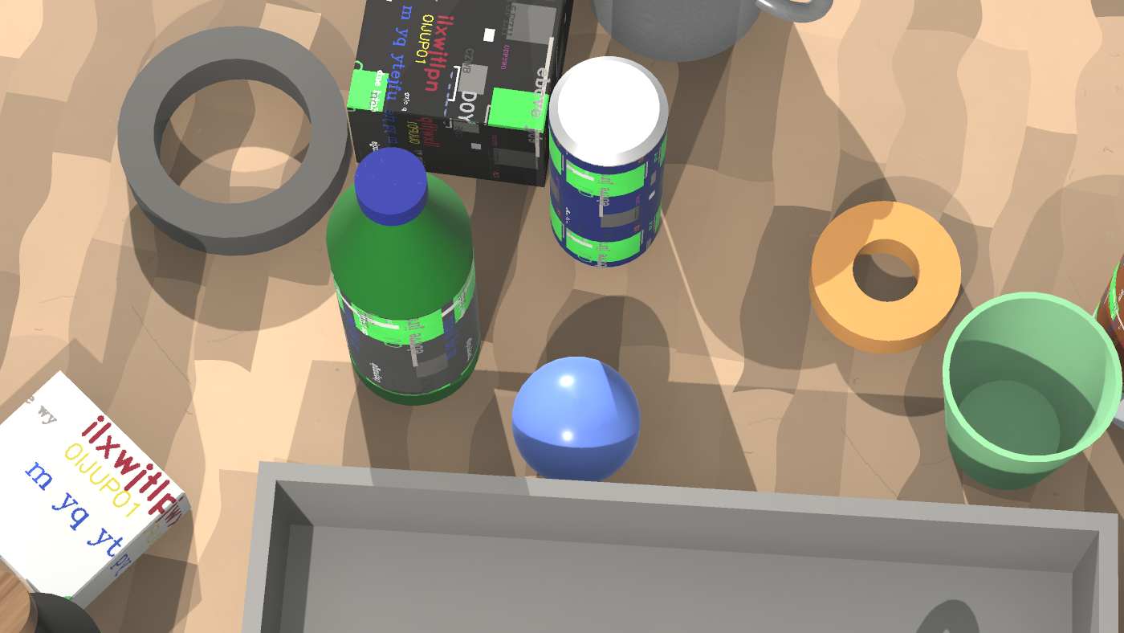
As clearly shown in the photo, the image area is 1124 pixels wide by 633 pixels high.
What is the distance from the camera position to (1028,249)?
4.606 ft

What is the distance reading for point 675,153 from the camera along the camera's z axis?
142.1cm

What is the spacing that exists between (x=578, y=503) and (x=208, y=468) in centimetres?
19.0

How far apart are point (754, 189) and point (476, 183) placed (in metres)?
0.14

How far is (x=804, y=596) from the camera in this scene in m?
1.34

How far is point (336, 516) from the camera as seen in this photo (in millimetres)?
1336

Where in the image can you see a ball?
(576, 420)

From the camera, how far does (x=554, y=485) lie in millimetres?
1286

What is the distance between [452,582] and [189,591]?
12.2cm

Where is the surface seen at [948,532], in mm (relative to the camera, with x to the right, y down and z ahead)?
(172, 96, 1296)

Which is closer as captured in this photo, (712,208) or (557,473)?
(557,473)

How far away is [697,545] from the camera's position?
4.404ft

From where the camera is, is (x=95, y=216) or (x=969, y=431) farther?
(x=95, y=216)

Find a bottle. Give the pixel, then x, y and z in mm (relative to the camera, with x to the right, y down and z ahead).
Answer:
(405, 279), at (-67, -16, 1236)

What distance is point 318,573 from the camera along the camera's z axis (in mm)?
1346

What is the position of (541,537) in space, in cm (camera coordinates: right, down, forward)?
(-0.9, 10.3, 134.8)

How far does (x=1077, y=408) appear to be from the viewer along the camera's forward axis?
1345 mm

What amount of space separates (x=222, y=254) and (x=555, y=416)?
0.648ft
